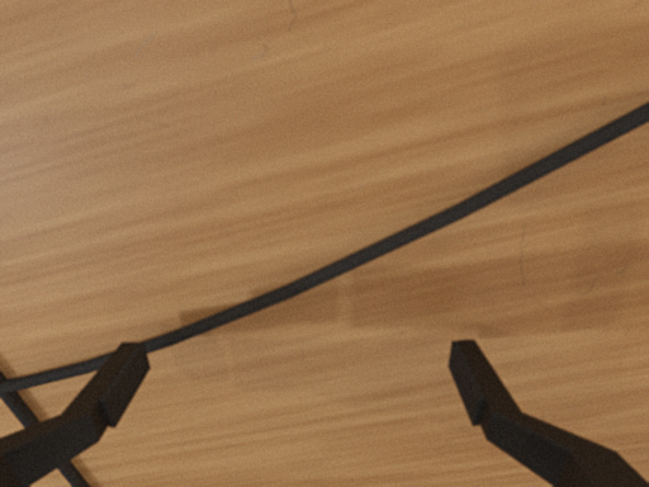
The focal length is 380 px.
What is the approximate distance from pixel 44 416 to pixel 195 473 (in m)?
0.067

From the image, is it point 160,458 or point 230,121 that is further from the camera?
point 160,458

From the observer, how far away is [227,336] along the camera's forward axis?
13.9 cm

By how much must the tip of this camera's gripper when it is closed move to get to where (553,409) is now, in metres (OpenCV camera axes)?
(0.098, 0.028, 0.024)

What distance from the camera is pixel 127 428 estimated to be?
0.521ft

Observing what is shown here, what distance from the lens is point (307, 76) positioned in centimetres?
10.3

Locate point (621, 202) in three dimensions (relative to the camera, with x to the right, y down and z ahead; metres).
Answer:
(0.089, -0.012, 0.115)

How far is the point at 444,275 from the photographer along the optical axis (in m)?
0.127

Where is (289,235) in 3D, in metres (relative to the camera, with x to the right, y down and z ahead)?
(-0.011, -0.003, 0.122)

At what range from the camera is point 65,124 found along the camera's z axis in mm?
110

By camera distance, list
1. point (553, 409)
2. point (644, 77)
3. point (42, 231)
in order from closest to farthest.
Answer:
point (644, 77) → point (42, 231) → point (553, 409)

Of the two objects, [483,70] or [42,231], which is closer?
[483,70]

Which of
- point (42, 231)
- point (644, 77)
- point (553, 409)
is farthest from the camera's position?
point (553, 409)

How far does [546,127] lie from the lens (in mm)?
107

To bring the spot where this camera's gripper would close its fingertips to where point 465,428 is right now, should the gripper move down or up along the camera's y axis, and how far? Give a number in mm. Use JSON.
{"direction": "down", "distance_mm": 38}

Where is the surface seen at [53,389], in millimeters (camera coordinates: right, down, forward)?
(-107, 58, 151)

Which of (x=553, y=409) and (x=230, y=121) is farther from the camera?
(x=553, y=409)

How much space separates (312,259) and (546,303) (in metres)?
0.081

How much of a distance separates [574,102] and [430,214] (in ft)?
0.158

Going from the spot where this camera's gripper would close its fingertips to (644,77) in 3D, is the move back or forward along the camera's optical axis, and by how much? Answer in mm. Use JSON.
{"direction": "back", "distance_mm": 24}

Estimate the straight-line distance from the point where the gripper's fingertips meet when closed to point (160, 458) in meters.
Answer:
0.094

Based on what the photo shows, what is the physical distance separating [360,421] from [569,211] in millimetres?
108

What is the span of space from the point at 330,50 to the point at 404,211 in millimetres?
50

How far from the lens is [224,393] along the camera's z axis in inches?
5.91

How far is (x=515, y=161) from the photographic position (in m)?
0.111

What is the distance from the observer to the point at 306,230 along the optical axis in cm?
12.1

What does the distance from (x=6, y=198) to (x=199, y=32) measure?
0.263 feet
